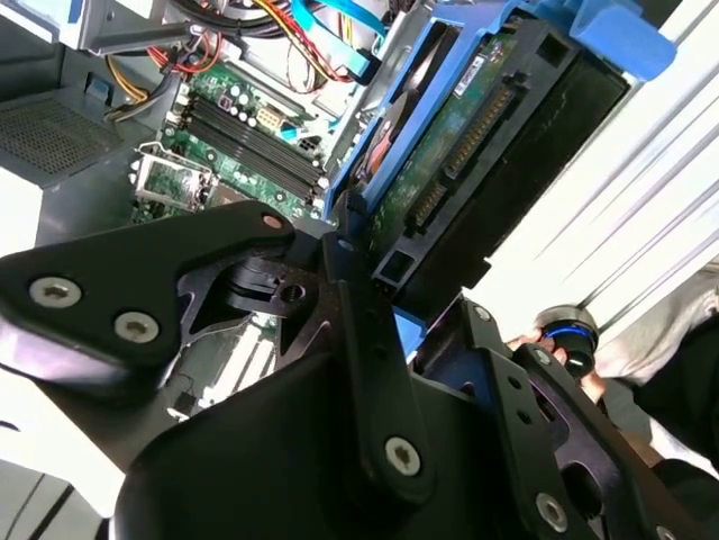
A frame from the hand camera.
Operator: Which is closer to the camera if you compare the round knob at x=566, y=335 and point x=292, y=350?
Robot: Point x=292, y=350
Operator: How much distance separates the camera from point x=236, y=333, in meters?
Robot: Approx. 0.502 meters
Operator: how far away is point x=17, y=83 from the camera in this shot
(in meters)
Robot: Approx. 0.366 meters
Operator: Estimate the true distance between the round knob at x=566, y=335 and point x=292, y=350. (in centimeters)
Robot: Approx. 41.7 centimeters
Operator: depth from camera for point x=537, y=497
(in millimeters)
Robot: Approx. 70 millimeters
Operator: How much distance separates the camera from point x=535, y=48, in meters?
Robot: Approx. 0.096 meters
